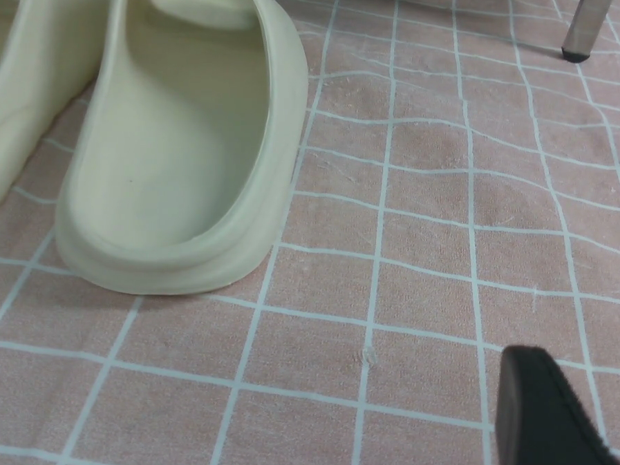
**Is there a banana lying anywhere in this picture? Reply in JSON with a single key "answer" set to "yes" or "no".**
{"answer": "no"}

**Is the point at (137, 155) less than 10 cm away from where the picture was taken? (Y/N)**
N

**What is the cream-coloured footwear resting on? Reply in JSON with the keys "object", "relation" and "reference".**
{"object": "cream-coloured footwear", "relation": "on", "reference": "pinkish floor with a grid of pale lines"}

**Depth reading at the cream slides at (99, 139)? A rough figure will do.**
32 cm

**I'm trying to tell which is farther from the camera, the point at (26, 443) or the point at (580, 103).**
the point at (580, 103)

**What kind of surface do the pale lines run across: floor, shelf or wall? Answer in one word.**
Floor

